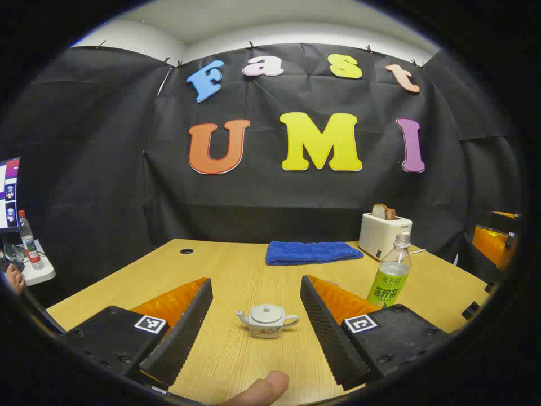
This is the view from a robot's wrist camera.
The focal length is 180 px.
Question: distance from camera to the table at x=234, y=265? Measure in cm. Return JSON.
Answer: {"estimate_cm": 51.6}

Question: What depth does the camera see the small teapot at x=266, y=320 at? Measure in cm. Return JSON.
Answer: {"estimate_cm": 20.8}

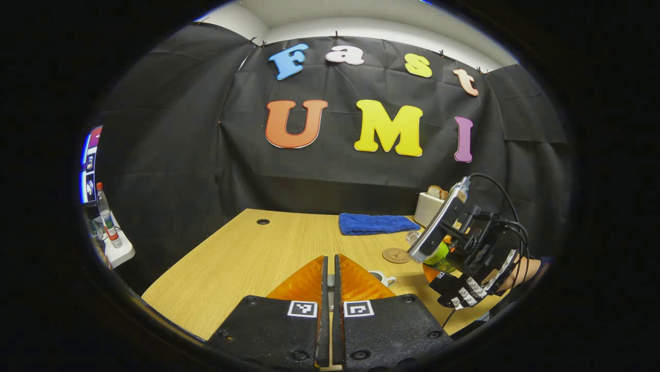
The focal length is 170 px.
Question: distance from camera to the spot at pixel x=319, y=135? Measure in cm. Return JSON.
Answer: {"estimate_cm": 71.3}

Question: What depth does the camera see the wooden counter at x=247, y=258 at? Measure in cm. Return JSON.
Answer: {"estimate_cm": 35.7}

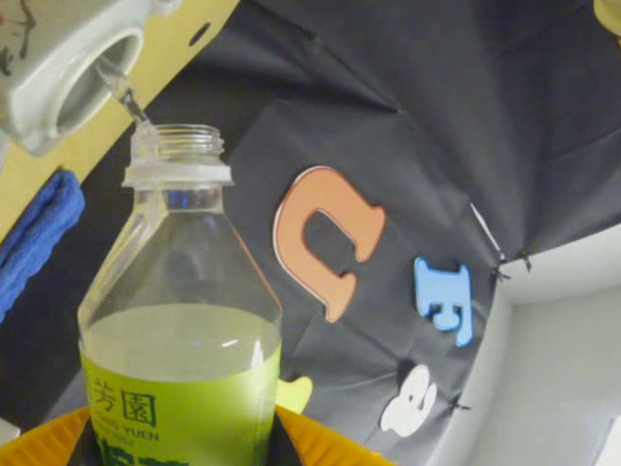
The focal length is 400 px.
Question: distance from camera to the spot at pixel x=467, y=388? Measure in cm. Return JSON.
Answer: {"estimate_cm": 128.3}

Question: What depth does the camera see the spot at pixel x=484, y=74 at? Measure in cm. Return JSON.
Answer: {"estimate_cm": 93.3}

